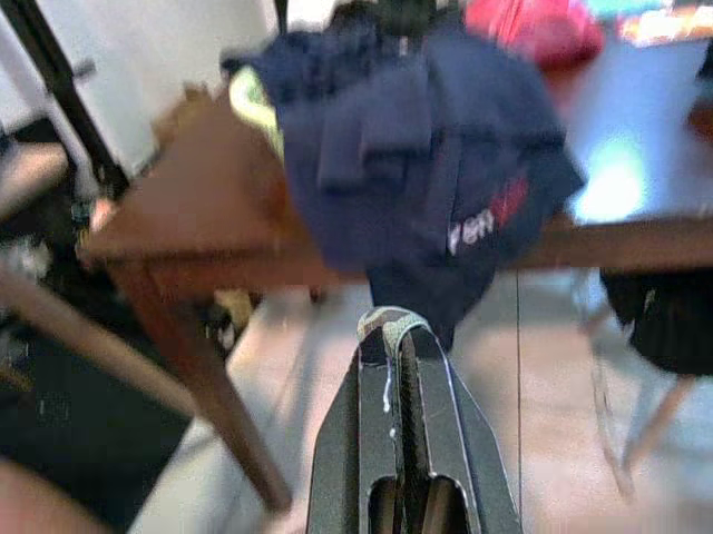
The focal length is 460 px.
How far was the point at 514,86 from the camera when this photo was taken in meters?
0.349

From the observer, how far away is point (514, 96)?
347mm

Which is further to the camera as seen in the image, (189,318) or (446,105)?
(189,318)

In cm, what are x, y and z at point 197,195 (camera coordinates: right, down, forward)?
(-17.9, -7.9, 49.6)

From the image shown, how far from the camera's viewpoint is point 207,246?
1.381 feet

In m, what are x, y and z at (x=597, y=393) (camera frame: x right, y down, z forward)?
(0.509, 0.272, 0.957)

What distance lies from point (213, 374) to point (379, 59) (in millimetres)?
441

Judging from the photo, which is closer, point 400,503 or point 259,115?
point 400,503

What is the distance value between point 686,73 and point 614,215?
0.351 m

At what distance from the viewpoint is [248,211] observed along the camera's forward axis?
45.3 cm

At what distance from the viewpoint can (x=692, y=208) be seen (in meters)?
0.376

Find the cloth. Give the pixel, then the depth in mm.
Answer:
(390,323), 105 mm

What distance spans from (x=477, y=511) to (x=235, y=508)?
3.190ft

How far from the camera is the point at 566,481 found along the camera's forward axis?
33.28 inches

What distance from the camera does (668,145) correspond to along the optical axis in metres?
0.453

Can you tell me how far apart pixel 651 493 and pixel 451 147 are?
83.7 cm

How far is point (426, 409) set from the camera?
0.251 ft

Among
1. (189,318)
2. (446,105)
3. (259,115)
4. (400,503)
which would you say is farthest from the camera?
(189,318)
